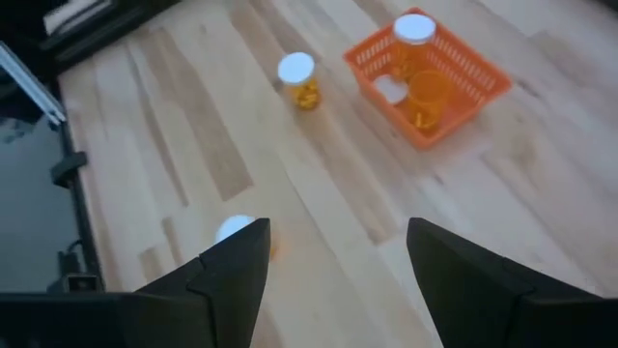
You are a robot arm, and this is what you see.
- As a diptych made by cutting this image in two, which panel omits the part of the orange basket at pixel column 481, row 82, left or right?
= left
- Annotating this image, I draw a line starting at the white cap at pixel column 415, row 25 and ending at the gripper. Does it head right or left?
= left
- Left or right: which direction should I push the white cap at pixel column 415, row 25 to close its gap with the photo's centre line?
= left
